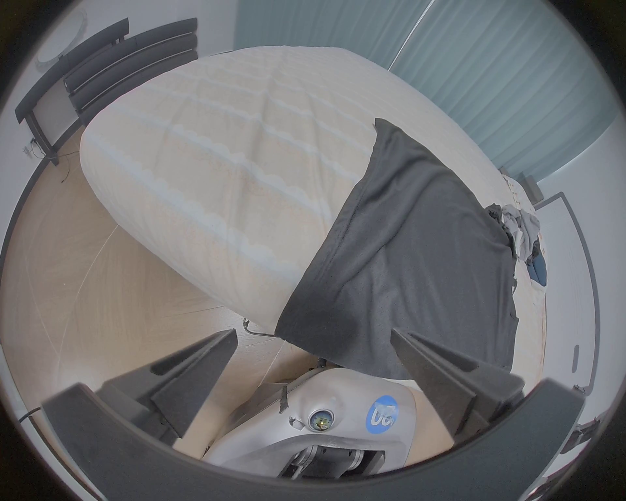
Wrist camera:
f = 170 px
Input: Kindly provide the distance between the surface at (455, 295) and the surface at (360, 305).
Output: approximately 0.174 meters
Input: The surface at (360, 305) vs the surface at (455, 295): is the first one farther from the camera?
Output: no
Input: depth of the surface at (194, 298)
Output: approximately 0.456 meters
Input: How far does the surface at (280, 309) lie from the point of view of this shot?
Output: approximately 0.146 meters
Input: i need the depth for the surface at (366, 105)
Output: approximately 0.307 meters
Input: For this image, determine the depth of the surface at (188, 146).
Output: approximately 0.155 meters
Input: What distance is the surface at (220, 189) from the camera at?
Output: approximately 0.152 meters
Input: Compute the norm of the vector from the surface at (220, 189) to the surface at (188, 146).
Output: approximately 0.086 meters
